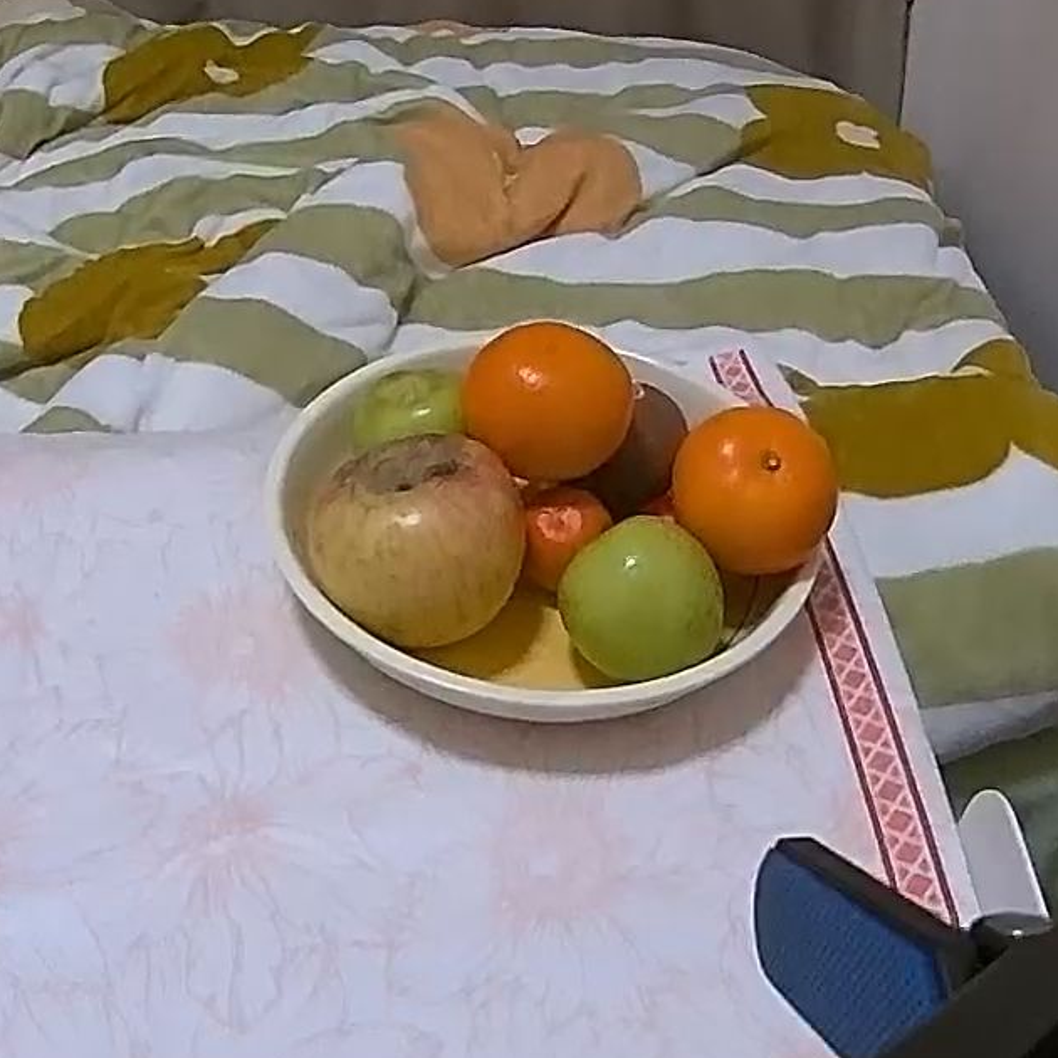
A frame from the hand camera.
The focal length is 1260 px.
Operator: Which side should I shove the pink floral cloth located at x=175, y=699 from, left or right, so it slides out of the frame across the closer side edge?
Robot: right
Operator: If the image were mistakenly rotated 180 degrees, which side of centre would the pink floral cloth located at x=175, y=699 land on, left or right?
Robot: right
